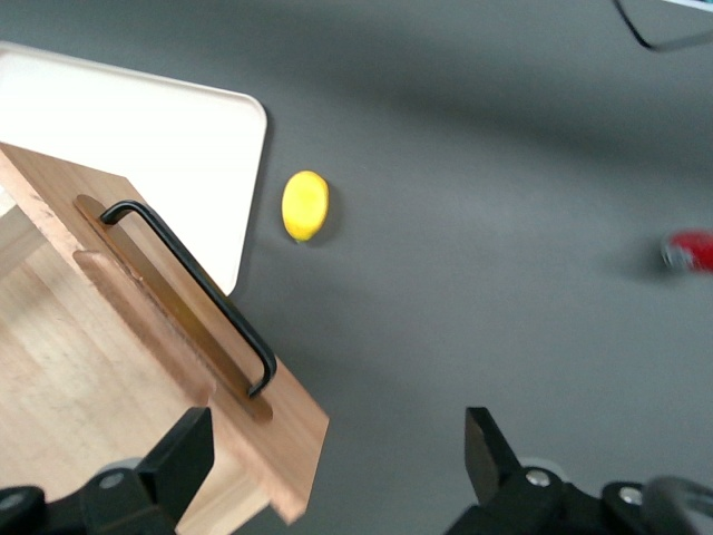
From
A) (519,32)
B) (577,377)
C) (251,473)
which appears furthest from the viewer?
(577,377)

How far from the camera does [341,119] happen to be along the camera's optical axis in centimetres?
54.4

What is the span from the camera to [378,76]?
0.54 m

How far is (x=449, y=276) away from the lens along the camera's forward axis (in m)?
0.56

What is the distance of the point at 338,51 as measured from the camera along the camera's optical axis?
0.54m

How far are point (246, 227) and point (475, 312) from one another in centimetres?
31.8

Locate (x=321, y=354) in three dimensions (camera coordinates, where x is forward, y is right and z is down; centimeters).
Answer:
(57.5, -5.4, 11.7)

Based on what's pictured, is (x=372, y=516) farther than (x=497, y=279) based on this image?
Yes

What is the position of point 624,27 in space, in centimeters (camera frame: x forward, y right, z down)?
(52.3, 32.3, -29.6)

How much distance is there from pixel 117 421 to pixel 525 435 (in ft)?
1.62

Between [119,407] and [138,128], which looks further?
[138,128]

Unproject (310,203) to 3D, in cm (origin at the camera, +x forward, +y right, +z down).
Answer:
(51.5, -6.2, -7.7)

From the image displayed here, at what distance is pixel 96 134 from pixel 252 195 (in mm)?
219

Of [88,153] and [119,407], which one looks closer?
[119,407]

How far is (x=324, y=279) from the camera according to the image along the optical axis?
56.5 cm

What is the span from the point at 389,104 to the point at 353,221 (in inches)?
6.06

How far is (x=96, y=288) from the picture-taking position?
18.1 centimetres

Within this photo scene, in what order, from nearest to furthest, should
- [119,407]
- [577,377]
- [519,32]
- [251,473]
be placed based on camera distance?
[251,473] < [119,407] < [519,32] < [577,377]

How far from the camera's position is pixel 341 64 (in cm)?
53.8

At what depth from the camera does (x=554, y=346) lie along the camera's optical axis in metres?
0.56

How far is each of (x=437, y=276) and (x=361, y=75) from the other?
274 millimetres

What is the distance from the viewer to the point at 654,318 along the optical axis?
1.820 feet

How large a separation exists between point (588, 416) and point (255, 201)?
526 mm
